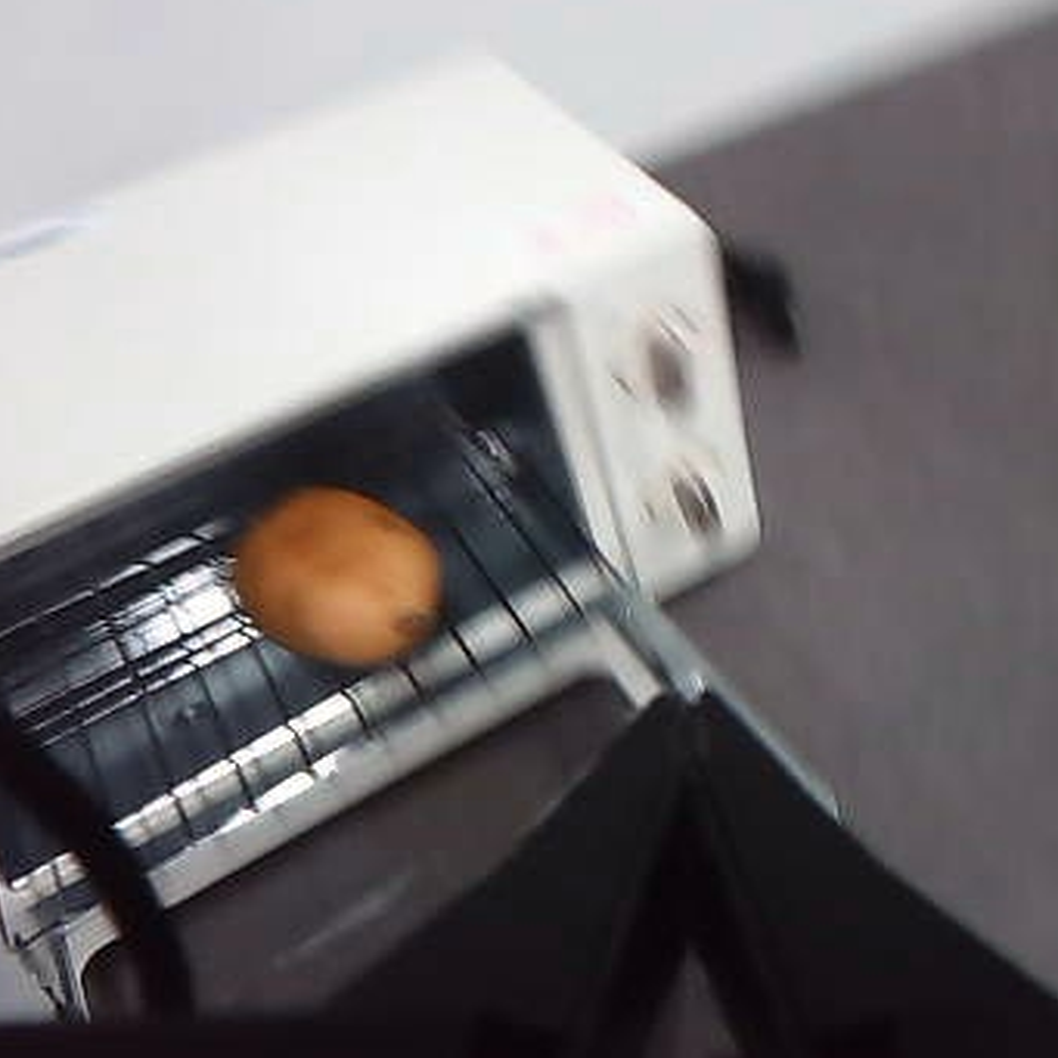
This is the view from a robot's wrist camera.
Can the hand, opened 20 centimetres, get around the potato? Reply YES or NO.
YES
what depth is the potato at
Roughly 51.9 centimetres from the viewpoint.
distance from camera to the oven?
50.9 centimetres or so.
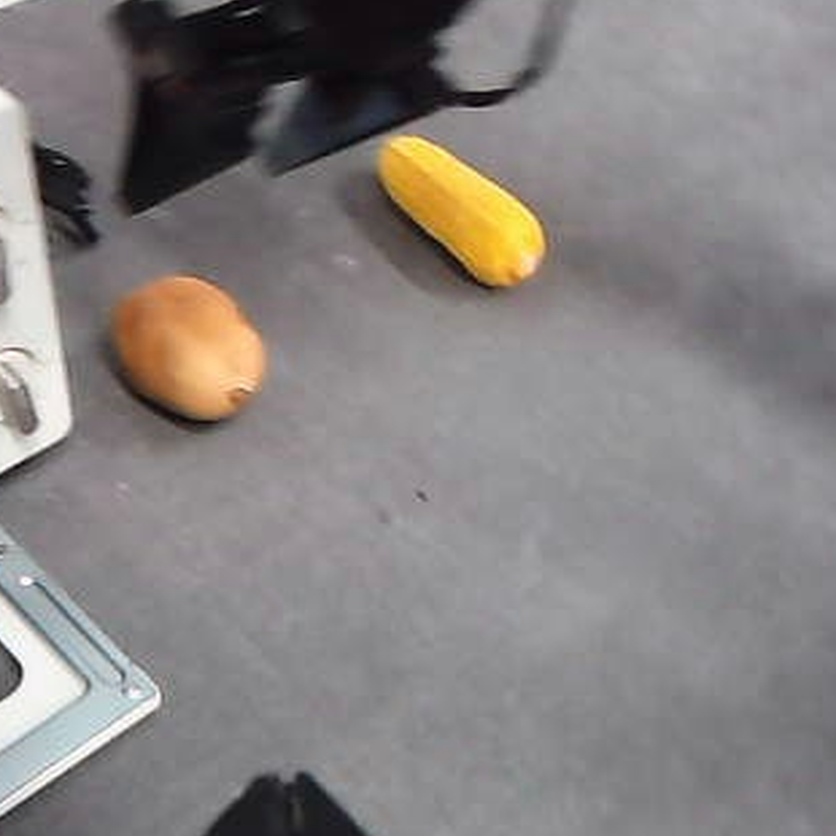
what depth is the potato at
Roughly 59.4 centimetres from the viewpoint.
